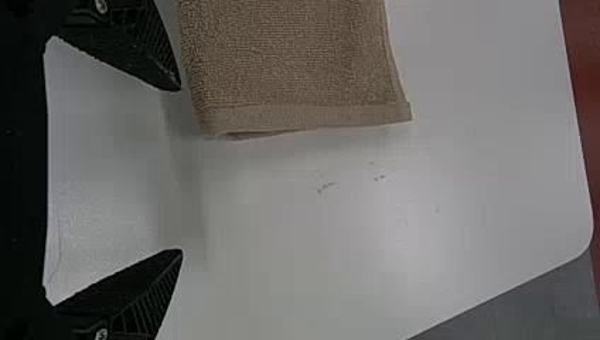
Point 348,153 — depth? roughly 242 millimeters
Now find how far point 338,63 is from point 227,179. roughly 121 millimeters
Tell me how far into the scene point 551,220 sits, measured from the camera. roughly 325 millimeters
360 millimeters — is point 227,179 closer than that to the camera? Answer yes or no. yes
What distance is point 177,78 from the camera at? roughly 168 millimeters
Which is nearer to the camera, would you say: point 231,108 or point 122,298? point 122,298
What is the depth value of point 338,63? roughly 236 millimeters
